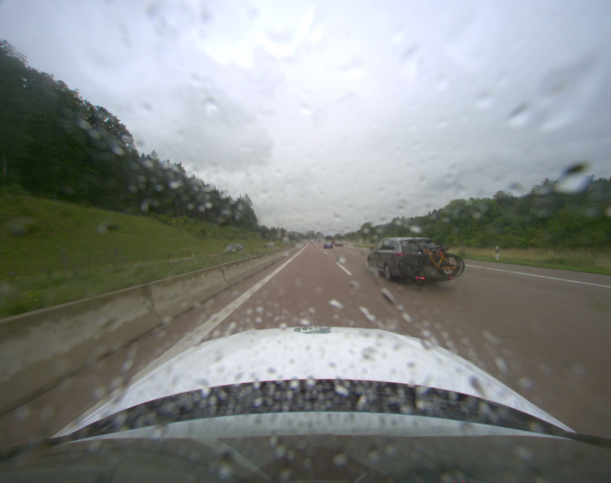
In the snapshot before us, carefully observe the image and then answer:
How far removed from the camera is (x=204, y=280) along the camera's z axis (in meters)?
6.39

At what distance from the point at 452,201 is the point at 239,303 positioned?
56444 mm

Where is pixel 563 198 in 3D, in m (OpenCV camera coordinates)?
(80.44, -13.09, 72.47)

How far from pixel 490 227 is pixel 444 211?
525 inches

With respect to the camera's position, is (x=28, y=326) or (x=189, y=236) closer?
(x=28, y=326)

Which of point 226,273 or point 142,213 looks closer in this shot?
point 226,273

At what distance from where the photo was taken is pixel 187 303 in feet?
17.4

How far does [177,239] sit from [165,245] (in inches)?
363

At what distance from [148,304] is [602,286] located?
12.3m

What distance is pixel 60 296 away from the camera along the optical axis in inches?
120

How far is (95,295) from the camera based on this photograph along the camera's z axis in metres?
3.43

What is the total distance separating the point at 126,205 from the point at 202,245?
92.8 ft

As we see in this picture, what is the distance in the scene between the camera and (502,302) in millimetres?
5420

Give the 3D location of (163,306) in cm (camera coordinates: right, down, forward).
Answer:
(-295, 132, 459)

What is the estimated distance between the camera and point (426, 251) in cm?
614

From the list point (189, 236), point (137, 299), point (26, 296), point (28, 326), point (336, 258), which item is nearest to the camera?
point (28, 326)

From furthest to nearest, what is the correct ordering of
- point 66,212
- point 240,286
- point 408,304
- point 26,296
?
point 66,212 > point 240,286 > point 408,304 > point 26,296

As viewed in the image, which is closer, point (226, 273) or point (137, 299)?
point (137, 299)

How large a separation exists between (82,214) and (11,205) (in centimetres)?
1092

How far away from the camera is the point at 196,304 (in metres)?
5.55

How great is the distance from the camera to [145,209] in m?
72.5

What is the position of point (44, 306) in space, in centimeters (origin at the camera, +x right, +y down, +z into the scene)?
(-325, 80, 281)

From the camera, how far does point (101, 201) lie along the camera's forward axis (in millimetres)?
53700
